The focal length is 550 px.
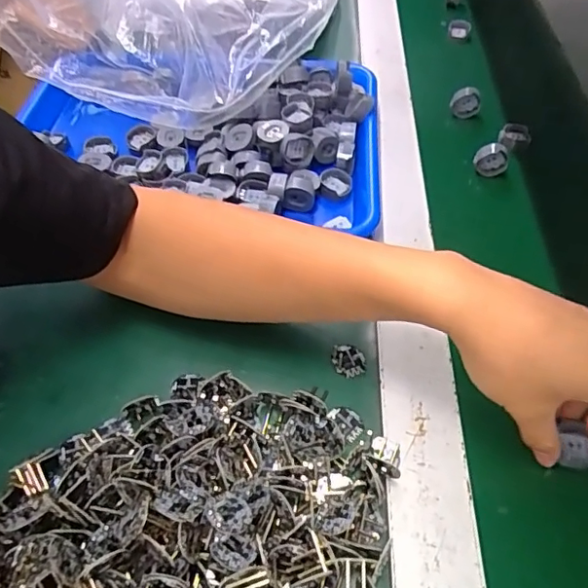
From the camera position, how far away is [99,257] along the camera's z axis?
0.340m

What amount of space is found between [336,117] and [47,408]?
361mm

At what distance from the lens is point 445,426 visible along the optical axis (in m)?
0.348

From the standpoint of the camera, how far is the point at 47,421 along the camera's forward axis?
354 mm

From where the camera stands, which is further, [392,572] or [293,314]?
[293,314]

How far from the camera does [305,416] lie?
1.121ft

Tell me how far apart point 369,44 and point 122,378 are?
1.616 ft

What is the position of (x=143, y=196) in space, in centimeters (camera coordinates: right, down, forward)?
(-9.7, -6.3, 35.3)

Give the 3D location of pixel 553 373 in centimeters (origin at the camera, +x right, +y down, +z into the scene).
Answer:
(13.4, 4.1, 28.4)

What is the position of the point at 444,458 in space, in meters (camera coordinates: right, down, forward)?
(0.092, 0.100, 0.336)

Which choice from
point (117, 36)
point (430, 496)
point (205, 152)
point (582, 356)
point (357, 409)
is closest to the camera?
point (582, 356)

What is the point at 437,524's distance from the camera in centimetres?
31.3

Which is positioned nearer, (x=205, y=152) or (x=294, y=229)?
(x=294, y=229)

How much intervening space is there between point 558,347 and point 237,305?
0.613 ft

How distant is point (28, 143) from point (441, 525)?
31.1 centimetres

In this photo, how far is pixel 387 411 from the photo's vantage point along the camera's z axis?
0.356m

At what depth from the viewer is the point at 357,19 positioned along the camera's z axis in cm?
69.2

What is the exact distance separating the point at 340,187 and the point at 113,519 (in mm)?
311

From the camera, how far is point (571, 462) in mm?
335

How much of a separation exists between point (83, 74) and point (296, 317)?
0.377 meters

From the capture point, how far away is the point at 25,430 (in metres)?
0.349

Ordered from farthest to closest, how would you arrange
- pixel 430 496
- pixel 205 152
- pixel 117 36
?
pixel 117 36
pixel 205 152
pixel 430 496

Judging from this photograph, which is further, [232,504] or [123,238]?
[123,238]
